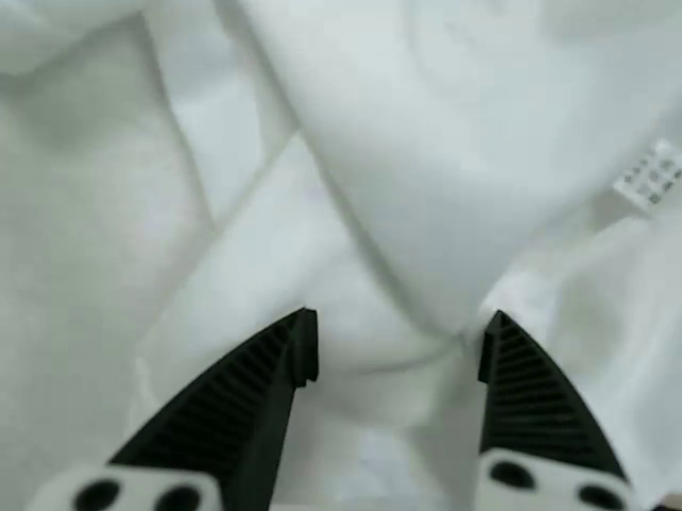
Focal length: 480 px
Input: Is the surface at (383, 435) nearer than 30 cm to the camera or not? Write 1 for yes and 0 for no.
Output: 1
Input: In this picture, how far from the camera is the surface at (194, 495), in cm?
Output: 7.1 cm
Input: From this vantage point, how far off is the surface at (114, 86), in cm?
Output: 12.5 cm
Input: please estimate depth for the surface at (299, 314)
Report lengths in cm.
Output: 12.9 cm
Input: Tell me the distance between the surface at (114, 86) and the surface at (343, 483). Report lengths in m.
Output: 0.135 m
